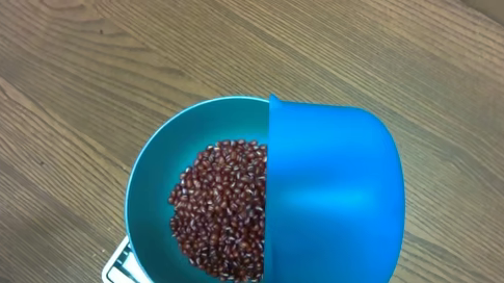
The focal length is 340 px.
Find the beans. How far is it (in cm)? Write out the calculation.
Position in the image: (215, 212)
Opposite edges: (214, 276), (218, 142)
Apparent size = √((218 - 214)² + (276 - 142)²) = 134 px
Physical size ≈ 11.9 cm
Depth = focal length × physical size / apparent size = 340 × 11.9 / 134 = 30.2 cm
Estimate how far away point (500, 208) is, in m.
0.350
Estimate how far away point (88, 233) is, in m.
0.349
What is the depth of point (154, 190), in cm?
28.0
